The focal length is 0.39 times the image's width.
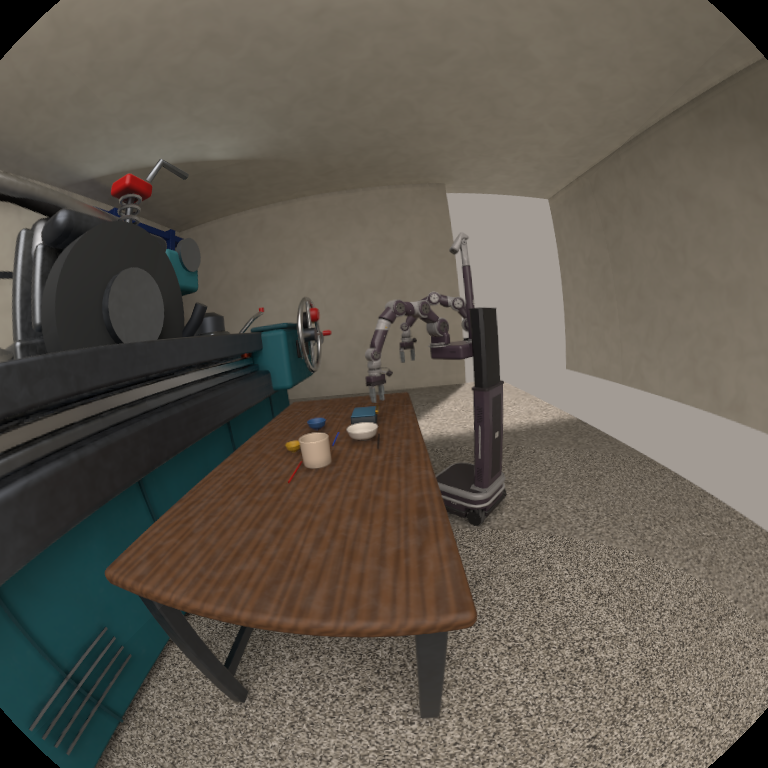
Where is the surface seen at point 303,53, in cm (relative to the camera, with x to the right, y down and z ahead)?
(-84.6, -347.2, 171.4)

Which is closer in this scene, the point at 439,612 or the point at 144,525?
the point at 439,612

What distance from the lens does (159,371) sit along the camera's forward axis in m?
1.152

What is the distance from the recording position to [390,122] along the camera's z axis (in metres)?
3.289

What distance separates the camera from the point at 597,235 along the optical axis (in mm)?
4555

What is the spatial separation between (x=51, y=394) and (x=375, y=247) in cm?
605.1

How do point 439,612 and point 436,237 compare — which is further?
point 436,237

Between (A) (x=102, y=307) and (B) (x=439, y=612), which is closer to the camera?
(B) (x=439, y=612)

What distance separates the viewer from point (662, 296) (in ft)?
10.613

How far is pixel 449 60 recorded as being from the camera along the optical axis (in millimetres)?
1952

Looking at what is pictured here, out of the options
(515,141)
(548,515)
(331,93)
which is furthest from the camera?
(515,141)

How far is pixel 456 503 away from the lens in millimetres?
1834

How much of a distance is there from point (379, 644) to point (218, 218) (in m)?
7.870

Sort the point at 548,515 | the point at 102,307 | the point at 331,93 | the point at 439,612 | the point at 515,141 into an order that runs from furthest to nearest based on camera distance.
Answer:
the point at 515,141, the point at 331,93, the point at 548,515, the point at 102,307, the point at 439,612

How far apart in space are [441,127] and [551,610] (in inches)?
219.52

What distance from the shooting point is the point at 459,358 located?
159.8 cm

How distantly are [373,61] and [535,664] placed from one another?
4925 millimetres

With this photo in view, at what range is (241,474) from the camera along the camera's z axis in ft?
3.422

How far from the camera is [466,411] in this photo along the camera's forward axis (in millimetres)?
4296

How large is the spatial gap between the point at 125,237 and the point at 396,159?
4923mm

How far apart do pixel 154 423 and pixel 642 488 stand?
3.118 m

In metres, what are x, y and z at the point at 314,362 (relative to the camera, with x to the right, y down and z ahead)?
(-0.620, -0.192, 2.649)

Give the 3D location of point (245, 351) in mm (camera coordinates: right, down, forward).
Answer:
(-1042, -245, 2108)
